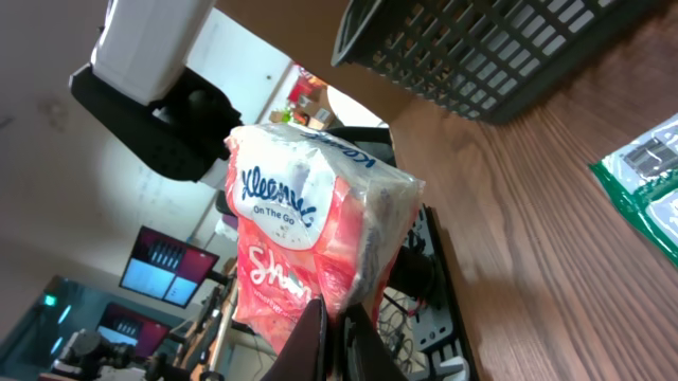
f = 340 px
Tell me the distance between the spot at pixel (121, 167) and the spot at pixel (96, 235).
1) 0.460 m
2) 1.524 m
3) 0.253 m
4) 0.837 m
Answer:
4
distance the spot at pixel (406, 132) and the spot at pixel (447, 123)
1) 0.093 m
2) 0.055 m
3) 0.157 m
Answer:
3
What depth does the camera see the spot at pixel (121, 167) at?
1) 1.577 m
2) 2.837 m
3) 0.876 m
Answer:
2
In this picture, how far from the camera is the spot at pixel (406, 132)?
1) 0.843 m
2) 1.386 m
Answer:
1
